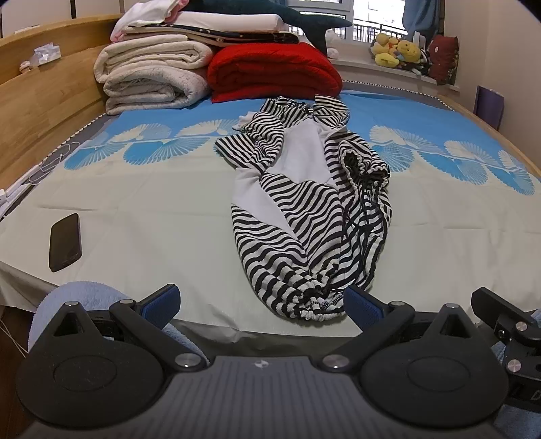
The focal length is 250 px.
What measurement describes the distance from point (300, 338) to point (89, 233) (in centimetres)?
45.2

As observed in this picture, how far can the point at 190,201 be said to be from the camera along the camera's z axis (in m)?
0.489

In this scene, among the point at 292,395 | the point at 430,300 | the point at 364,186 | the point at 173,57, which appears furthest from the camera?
the point at 173,57

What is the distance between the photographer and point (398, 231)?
403 mm

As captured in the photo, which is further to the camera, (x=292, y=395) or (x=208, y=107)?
(x=208, y=107)

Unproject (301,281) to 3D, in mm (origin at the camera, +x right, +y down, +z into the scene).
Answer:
(40, 68, 297)

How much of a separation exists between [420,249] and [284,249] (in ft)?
0.786

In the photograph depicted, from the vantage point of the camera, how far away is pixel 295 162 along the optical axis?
53.5cm

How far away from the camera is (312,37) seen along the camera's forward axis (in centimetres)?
104.5

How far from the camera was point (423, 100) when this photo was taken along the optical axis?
1214 millimetres

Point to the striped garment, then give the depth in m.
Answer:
(303, 216), 0.394 m

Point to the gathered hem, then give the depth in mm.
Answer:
(318,309), 286 mm

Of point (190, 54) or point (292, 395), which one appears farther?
point (190, 54)

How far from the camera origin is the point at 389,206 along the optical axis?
1.414ft

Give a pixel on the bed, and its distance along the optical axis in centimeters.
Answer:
[142,216], 45.4 centimeters

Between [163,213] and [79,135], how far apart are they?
96.4 cm

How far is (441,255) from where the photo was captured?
1.160ft

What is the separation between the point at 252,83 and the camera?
108.3 cm

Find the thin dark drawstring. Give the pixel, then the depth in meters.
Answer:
(367, 216), 0.382 meters

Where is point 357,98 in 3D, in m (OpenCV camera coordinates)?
(0.466, -0.669, 1.117)

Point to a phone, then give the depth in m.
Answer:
[65, 241], 0.393 m

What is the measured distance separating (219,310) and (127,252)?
20.7 centimetres
